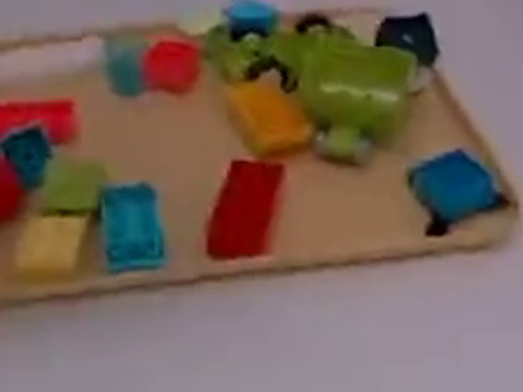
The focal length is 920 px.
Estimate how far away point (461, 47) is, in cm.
68.1
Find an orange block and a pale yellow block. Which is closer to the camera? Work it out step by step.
Orange block: at (274, 127), depth ~ 57.2 cm
Pale yellow block: at (50, 239), depth ~ 49.7 cm
Compare the depths: 49.7 < 57.2
Closer to the camera: pale yellow block
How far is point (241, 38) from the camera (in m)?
0.657
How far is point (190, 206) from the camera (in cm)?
54.1
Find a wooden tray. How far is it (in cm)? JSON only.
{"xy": [342, 215], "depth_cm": 53.2}
